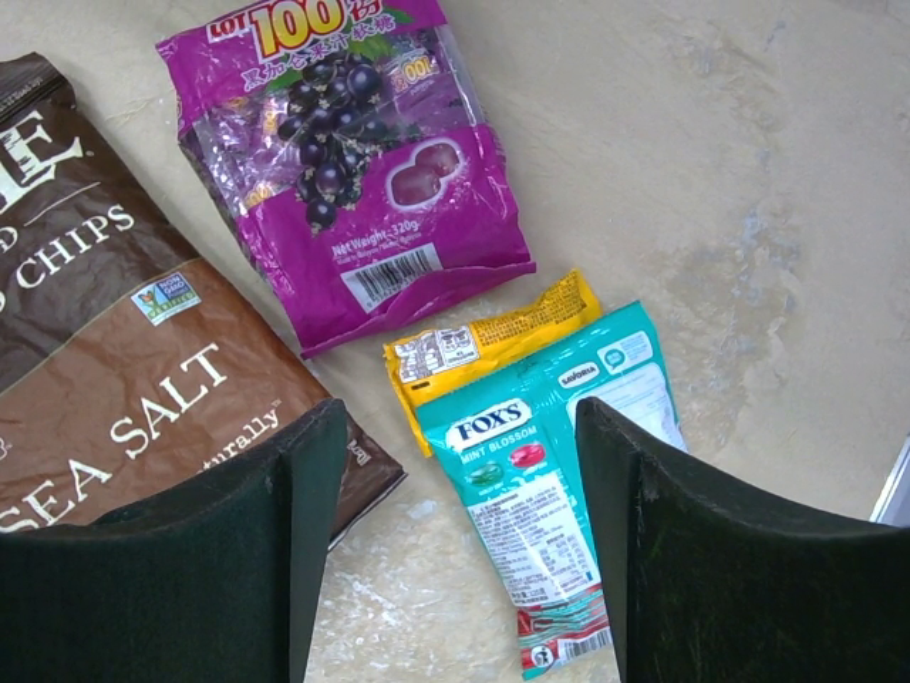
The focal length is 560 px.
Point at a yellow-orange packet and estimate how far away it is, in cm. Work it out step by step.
Position in the image: (434, 362)
Endpoints: (402, 403), (594, 321)
Span in the image = sqrt((594 - 402)**2 + (403 - 321)**2) = 209 px
True span ~ 11.3 cm
Distance = focal length * true span / span in the image = 560 * 11.3 / 209 = 30.3 cm
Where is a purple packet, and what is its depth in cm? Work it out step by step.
Position in the image: (336, 135)
Endpoints: (220, 210), (477, 101)
Span in the image = sqrt((477 - 220)**2 + (210 - 101)**2) = 279 px
True span ~ 12.8 cm
Distance = focal length * true span / span in the image = 560 * 12.8 / 279 = 25.7 cm
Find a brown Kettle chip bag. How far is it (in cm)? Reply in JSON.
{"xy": [144, 373], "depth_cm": 24.8}
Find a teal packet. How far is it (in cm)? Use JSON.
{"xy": [501, 434], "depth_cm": 28.5}
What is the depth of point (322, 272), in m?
0.257
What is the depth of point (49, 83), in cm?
27.6
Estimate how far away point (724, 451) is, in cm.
33.1
